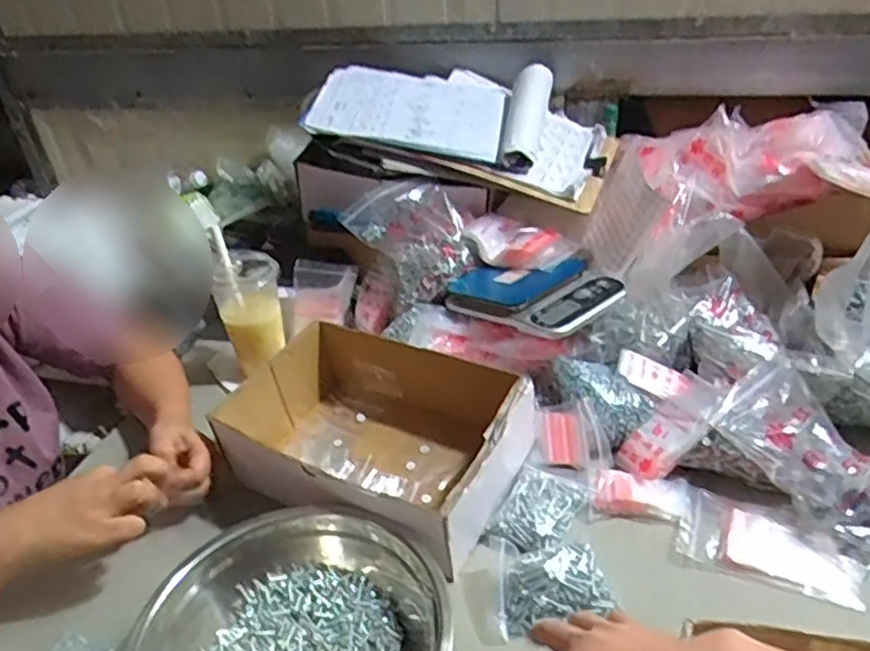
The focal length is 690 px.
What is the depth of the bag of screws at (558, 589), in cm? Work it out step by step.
Endpoints: (500, 617), (609, 588)
Actual size: about 10.3 cm
Apparent size = sqrt((609 - 500)^2 + (617 - 588)^2) = 113 px
Distance from the camera = focal length * actual size / apparent size = 690 * 10.3 / 113 = 62.9 cm
